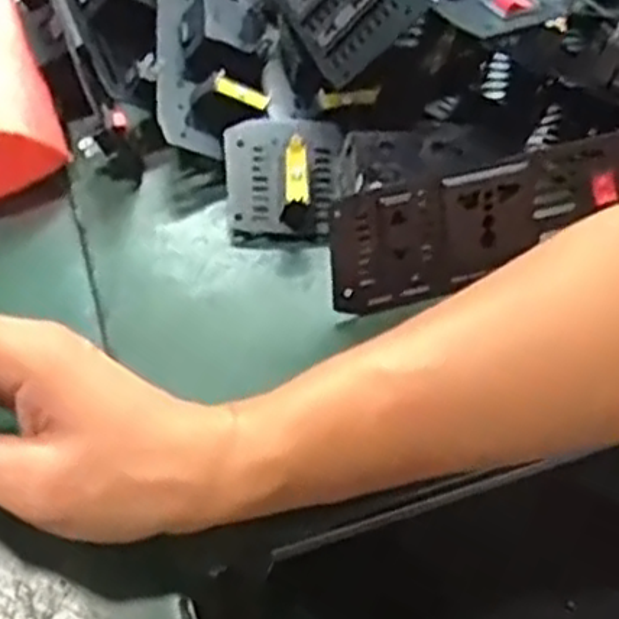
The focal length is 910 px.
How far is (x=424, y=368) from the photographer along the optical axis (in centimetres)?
33.9

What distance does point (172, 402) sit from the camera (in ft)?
1.063

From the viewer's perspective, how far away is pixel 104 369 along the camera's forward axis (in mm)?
313

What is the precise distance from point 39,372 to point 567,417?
0.193m

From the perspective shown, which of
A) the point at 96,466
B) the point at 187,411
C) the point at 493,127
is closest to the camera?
the point at 96,466

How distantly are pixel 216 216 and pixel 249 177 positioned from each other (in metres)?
0.024

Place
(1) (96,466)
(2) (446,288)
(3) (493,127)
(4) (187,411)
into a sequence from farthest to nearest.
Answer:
(3) (493,127), (2) (446,288), (4) (187,411), (1) (96,466)

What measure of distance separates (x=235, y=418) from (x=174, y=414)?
0.88 inches

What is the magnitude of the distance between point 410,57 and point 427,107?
2.7 centimetres

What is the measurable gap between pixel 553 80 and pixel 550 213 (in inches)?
2.66

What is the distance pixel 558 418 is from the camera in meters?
0.347

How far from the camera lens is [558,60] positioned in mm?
432

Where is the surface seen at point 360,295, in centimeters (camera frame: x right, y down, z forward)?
(2.2, -0.6, 40.3)

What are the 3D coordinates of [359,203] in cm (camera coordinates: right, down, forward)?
(2.1, -4.5, 38.6)

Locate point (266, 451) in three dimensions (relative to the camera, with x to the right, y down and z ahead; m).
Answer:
(-0.015, 0.050, 0.320)

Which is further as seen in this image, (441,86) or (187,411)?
(441,86)

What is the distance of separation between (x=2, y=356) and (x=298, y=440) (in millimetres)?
106

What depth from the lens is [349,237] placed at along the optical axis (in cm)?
39.1

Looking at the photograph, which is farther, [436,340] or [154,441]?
[436,340]

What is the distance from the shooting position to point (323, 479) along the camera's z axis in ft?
1.099

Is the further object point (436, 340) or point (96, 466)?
point (436, 340)

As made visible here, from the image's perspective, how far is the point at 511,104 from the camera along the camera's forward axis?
45.5 cm

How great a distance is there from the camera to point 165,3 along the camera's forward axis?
1.500ft
